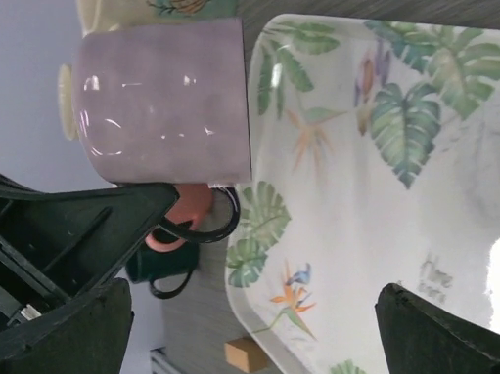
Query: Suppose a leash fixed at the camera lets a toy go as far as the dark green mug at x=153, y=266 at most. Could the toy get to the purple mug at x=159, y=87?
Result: yes
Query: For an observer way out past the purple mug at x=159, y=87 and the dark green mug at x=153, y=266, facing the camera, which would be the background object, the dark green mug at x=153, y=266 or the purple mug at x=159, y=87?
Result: the purple mug
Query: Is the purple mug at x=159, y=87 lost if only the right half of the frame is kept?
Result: yes
